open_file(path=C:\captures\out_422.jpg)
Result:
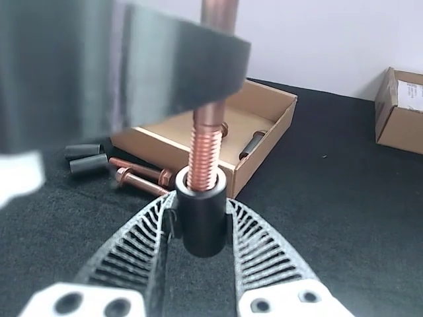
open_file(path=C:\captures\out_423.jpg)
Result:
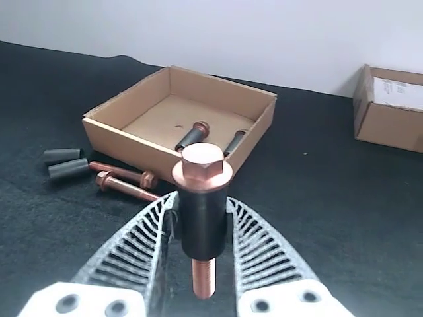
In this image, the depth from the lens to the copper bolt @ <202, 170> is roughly 10.4 cm.
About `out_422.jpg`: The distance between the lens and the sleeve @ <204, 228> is 11.8 cm.
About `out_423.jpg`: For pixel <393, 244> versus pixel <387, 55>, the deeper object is pixel <387, 55>.
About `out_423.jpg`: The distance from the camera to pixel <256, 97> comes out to 36.8 cm.
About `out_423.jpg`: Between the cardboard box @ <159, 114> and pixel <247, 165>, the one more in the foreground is pixel <247, 165>.
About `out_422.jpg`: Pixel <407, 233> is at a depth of 26.0 cm.
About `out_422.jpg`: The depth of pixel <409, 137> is 33.7 cm.
